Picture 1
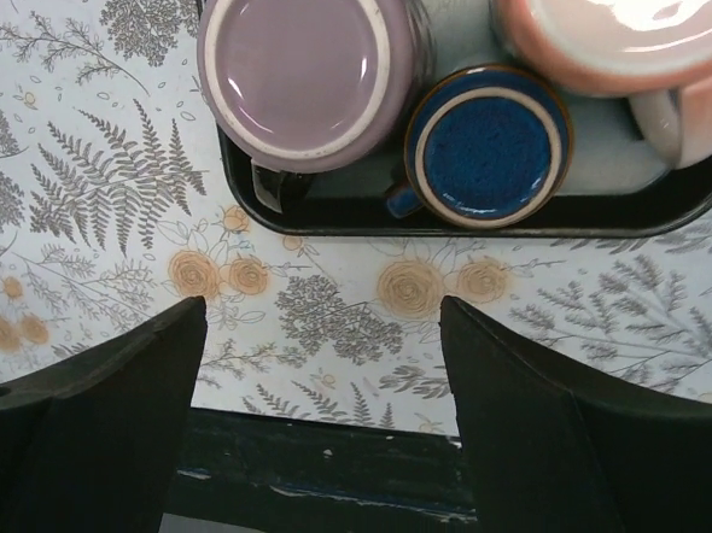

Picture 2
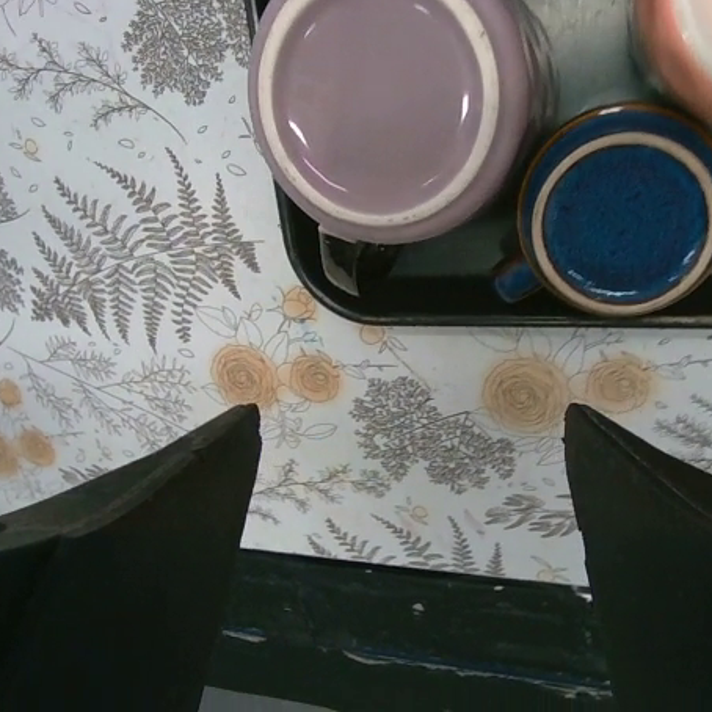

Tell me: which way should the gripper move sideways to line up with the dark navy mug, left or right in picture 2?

right

